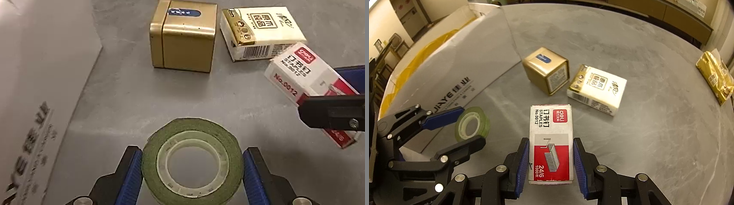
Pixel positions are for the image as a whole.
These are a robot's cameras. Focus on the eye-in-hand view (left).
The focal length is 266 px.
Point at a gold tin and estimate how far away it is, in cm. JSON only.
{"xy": [184, 39], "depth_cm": 20.4}
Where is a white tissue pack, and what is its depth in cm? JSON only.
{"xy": [261, 31], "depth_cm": 23.6}
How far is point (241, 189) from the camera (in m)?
0.169
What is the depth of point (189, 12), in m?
0.211
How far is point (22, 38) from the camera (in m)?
0.117
